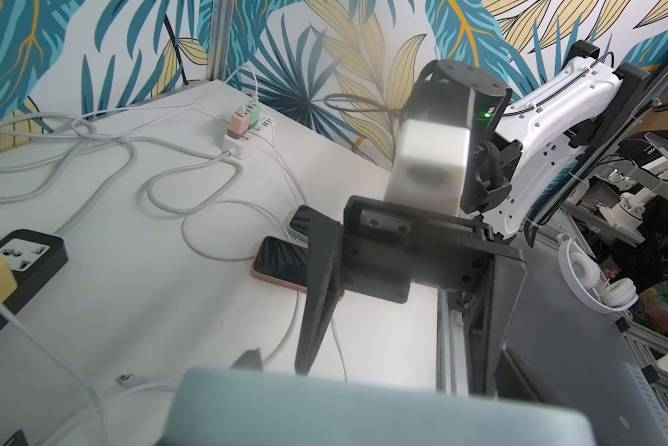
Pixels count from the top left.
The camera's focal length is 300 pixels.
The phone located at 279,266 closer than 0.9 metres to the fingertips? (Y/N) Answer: Y
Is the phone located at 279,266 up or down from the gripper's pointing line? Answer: down
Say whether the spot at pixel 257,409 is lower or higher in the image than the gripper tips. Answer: lower
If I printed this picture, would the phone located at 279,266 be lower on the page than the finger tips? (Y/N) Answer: N
